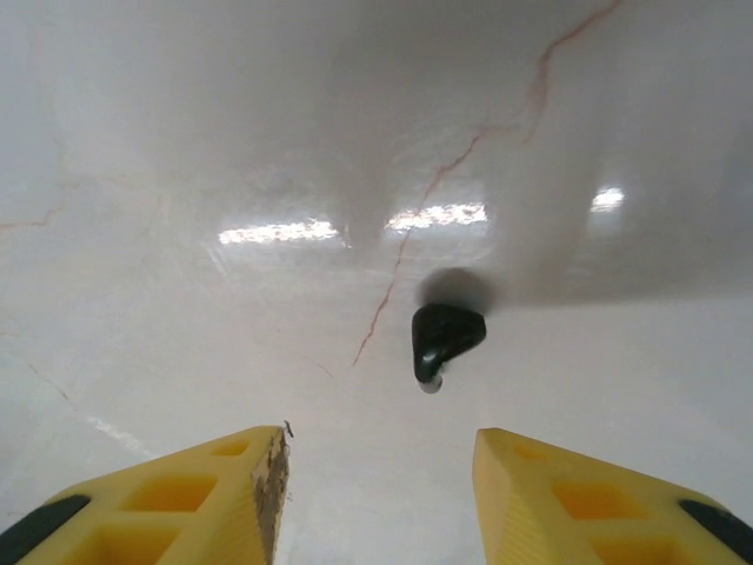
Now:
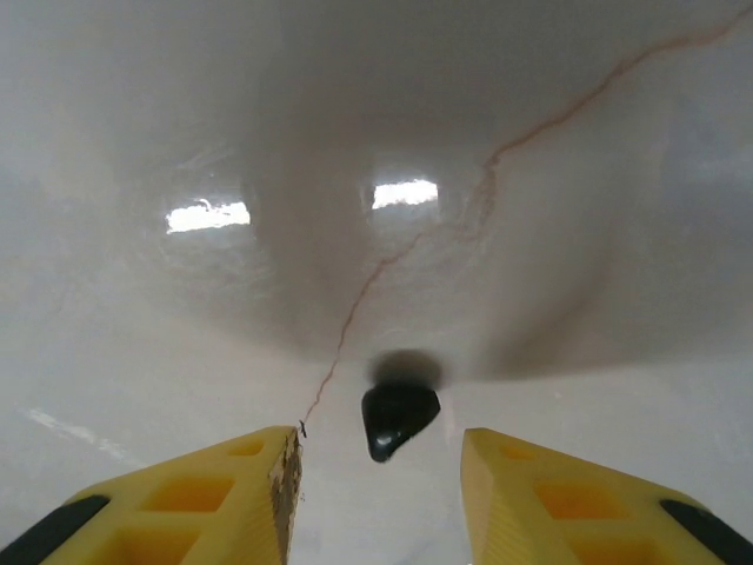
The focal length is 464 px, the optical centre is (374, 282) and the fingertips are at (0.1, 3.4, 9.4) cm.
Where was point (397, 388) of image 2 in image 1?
[445, 308]
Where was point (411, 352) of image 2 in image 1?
[461, 273]
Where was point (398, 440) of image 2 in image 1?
[442, 357]
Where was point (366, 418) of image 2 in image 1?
[415, 338]
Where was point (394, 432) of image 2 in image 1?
[439, 350]
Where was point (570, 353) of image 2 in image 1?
[624, 275]
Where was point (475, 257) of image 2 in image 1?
[528, 162]
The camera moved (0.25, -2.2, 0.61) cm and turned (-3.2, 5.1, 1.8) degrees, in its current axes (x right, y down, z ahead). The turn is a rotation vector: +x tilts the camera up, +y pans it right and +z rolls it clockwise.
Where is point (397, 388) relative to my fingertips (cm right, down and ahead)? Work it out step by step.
Same point in image 1: (445, 308)
Lens distortion: small
Corrected for the turn = (445, 308) rotated by (3.2, -5.1, -1.8) degrees = (403, 280)
Shift in y = 280 - 388 = -108 px
Pixels from centre = 280 - 282 = -2 px
Depth = (focal length · move down - pixels from centre · move ahead) / shift = (464 · (-2.2) - (-2) · 0.61) / (-108) = (-1020.8 - (-1.22)) / (-108) = -1019.58 / (-108) = 9.4 cm
Right of the camera = (x - centre x) · depth / focal length = (397 - 374) · 9.4 / 464 = 0.5 cm
Down from the camera = (y - centre y) · depth / focal length = (388 - 282) · 9.4 / 464 = 2.1 cm
From the fingertips = (right, down, depth) - fingertips = (0.5, 2.1, 9.4) - (0.1, 3.4, 9.4) = (0.4, -1.3, 0.0) cm
Would closing now pinch that exact spot? maybe
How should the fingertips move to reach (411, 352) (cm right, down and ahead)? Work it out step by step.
Same point in image 1: (461, 273)
Lens distortion: small
Corrected for the turn = (461, 273) rotated by (3.2, -5.1, -1.8) degrees = (418, 245)
Shift in y = 245 - 352 = -107 px
Pixels from centre = 245 - 282 = -37 px
Depth = (focal length · move down - pixels from centre · move ahead) / shift = (464 · (-2.2) - (-37) · 0.61) / (-107) = (-1020.8 - (-22.57)) / (-107) = -998.23 / (-107) = 9.3 cm
Right of the camera = (x - centre x) · depth / focal length = (411 - 374) · 9.3 / 464 = 0.7 cm
Down from the camera = (y - centre y) · depth / focal length = (352 - 282) · 9.3 / 464 = 1.4 cm
From the fingertips = (right, down, depth) - fingertips = (0.7, 1.4, 9.3) - (0.1, 3.4, 9.4) = (0.6, -2.0, -0.1) cm
Would closing now pinch that exact spot? maybe
